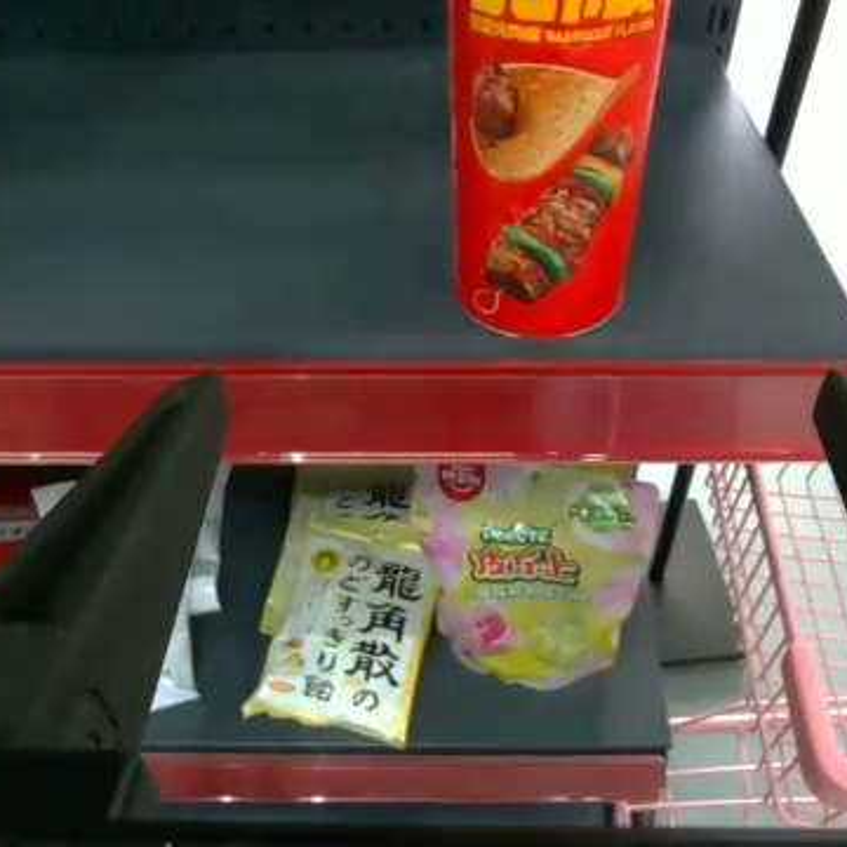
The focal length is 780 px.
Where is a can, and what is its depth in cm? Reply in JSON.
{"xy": [551, 57], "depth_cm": 21.3}
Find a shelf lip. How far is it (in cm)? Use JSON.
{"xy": [410, 777], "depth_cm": 60.2}
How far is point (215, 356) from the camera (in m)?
0.29
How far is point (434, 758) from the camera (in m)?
0.59
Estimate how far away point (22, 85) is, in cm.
46.9
